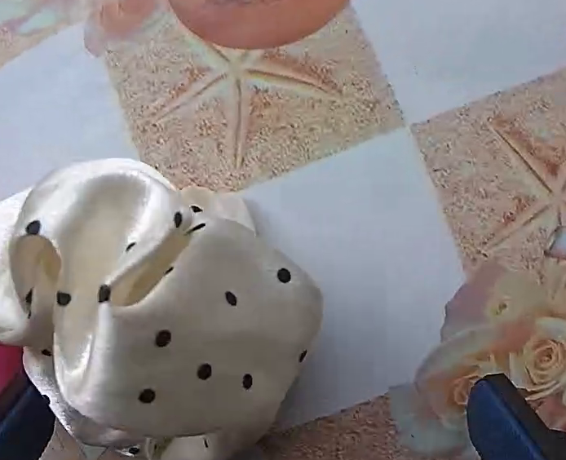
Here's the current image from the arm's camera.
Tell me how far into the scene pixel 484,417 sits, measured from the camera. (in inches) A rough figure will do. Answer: Roughly 4 in
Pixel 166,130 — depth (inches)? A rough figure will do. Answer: Roughly 5 in
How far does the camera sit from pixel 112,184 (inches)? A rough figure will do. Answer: Roughly 3 in
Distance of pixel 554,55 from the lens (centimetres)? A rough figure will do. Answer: Roughly 12 cm
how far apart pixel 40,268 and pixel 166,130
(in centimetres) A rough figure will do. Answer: Roughly 5 cm
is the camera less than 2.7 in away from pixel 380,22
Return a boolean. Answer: False
